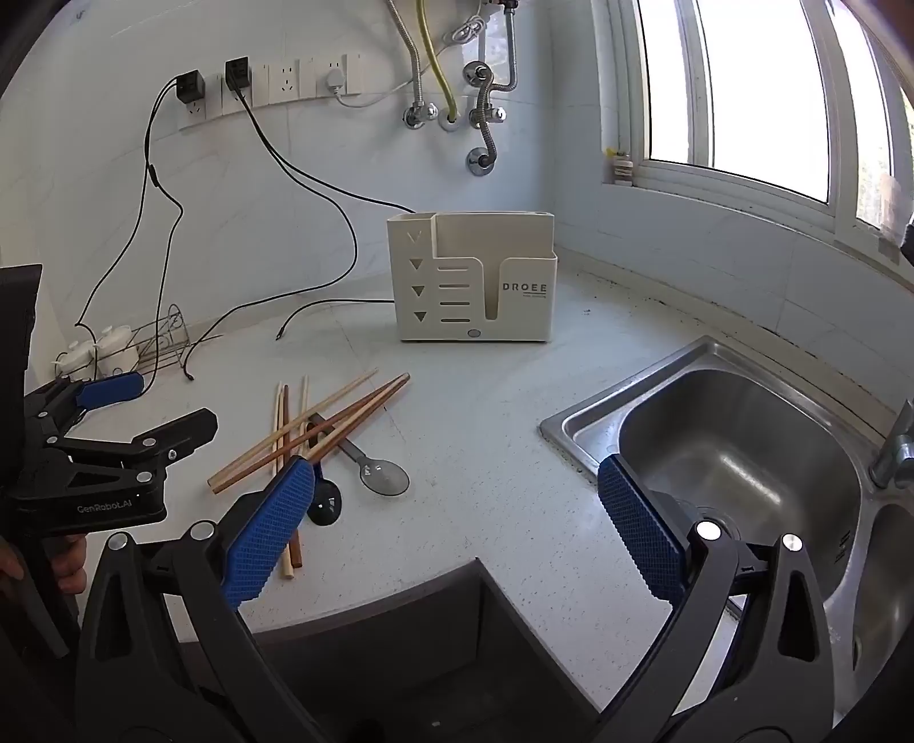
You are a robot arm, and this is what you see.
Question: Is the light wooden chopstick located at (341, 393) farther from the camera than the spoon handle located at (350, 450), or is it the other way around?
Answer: Farther: the light wooden chopstick

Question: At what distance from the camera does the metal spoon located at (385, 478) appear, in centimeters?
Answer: I'd estimate 26.9 centimeters.

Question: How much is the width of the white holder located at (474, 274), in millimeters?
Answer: I'd put it at 207 millimeters.

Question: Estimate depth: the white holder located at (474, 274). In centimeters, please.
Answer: The camera is 42.7 centimeters from the white holder located at (474, 274).

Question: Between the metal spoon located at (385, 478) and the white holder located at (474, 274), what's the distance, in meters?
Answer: Best guess: 0.268 meters.

